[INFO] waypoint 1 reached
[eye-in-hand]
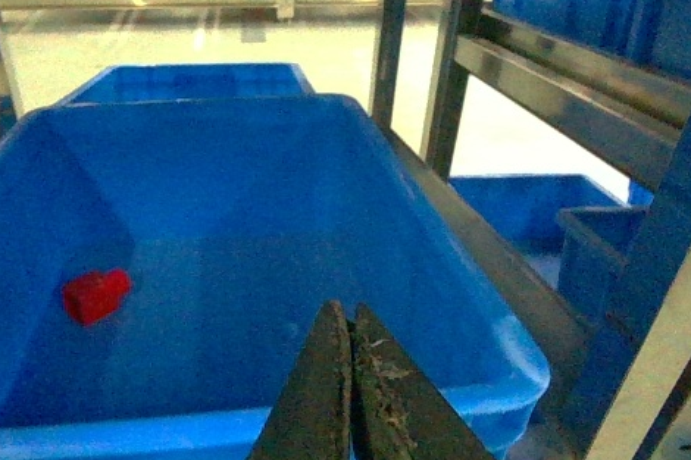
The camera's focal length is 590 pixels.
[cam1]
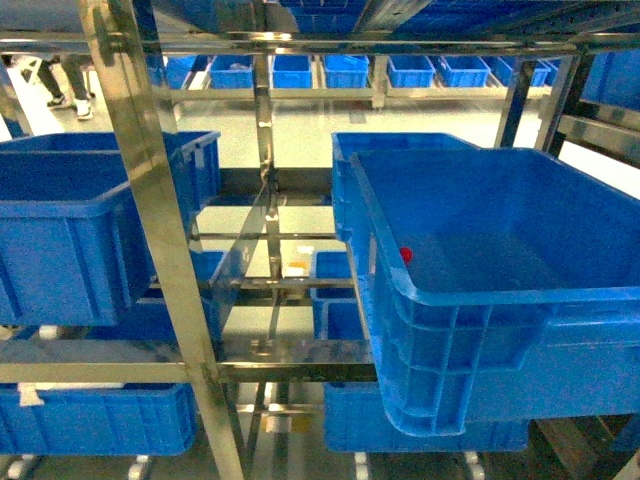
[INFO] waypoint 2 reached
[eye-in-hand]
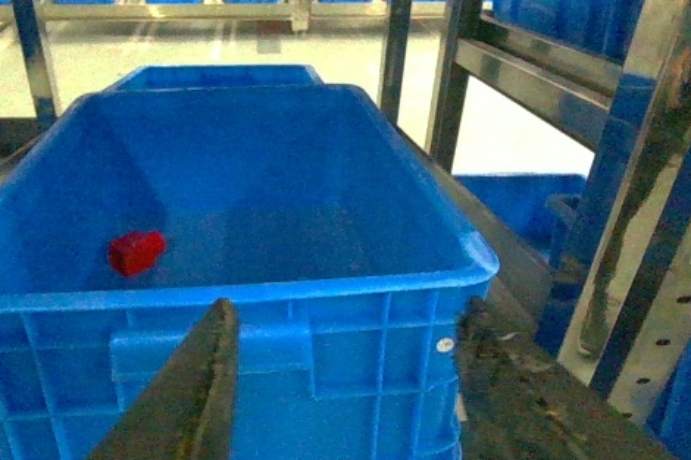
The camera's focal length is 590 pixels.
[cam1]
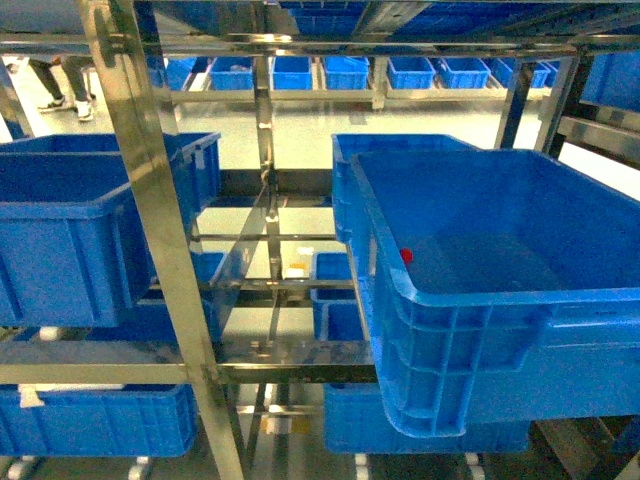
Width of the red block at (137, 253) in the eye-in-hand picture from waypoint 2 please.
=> It measures about 5.7cm.
